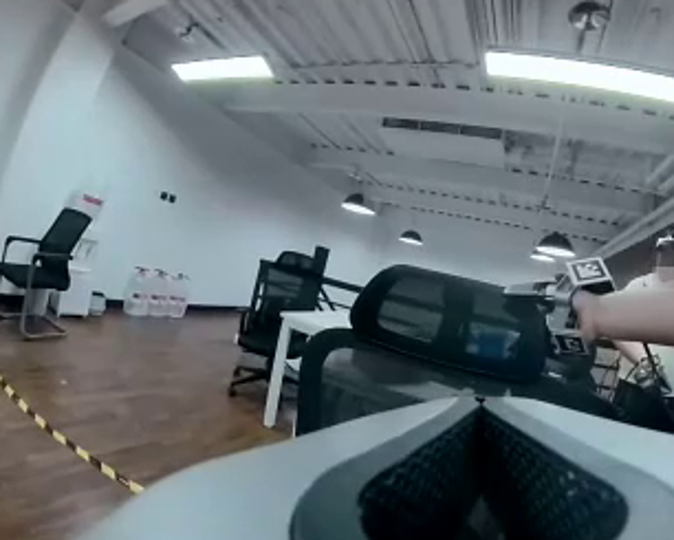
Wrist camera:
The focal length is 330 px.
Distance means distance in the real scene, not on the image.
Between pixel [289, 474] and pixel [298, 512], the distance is 0.5 inches.
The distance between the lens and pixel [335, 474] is 2.9 inches.
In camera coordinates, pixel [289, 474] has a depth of 3.0 inches.
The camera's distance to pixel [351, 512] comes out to 2.4 inches.
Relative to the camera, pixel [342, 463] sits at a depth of 3.0 inches.
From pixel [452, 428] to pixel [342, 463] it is 1.4 inches.
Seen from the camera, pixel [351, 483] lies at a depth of 2.7 inches.
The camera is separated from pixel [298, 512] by 2.5 inches.
